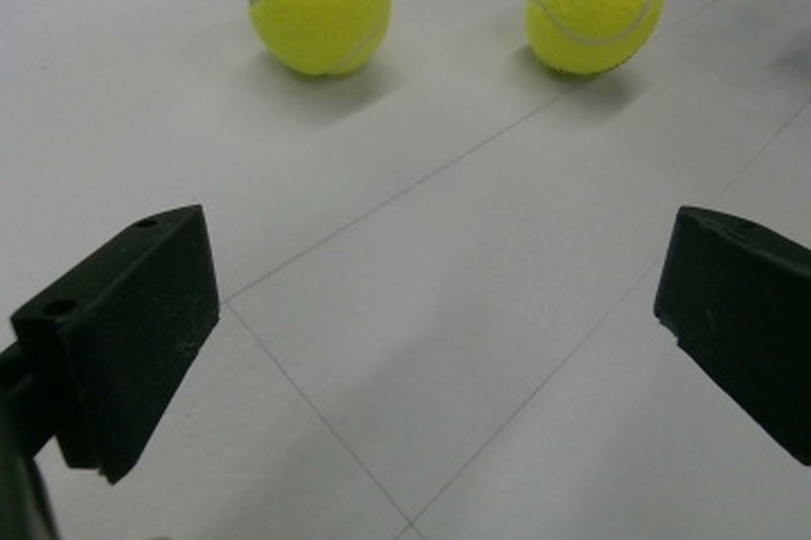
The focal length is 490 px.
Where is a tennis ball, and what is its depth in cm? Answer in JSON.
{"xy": [321, 34], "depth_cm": 20.7}
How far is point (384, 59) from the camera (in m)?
0.259
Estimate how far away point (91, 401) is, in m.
0.063
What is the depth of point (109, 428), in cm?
6.5
